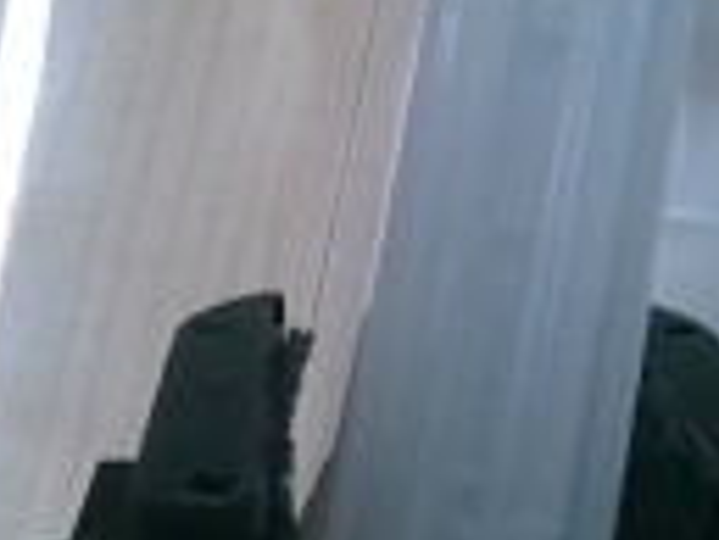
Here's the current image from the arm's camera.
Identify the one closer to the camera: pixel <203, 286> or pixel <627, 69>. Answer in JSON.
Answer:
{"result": "pixel <627, 69>"}
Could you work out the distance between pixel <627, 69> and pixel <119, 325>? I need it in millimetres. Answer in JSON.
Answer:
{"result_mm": 112}
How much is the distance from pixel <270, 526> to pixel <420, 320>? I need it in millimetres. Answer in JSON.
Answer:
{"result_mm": 19}
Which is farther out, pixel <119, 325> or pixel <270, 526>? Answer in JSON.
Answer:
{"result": "pixel <119, 325>"}
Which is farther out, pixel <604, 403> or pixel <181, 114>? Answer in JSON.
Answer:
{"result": "pixel <181, 114>"}
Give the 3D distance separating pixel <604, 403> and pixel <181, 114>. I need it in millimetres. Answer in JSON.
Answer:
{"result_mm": 116}
